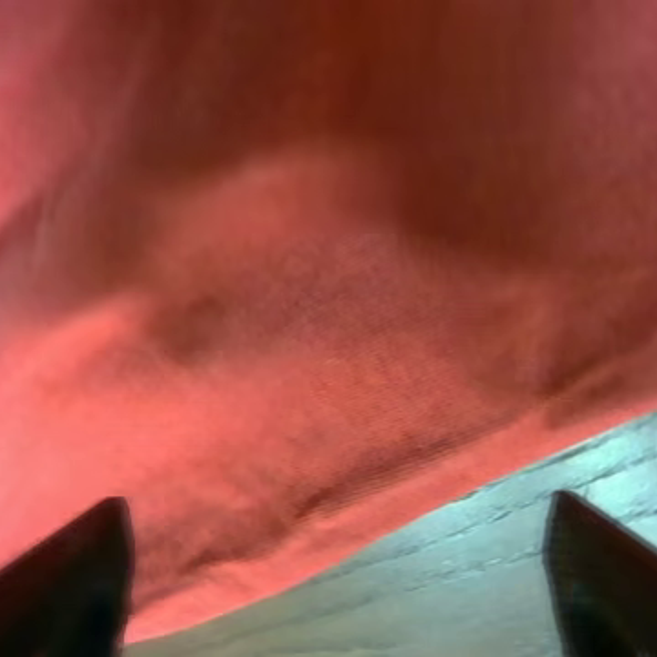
For pointing at the red cloth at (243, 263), the required shift in the wrist image is up.
For the fingers to line up with the red cloth, the hand should shift 19 millimetres to the left.
The forward distance from the fingertips along the approach axis to the red cloth is 43 millimetres.
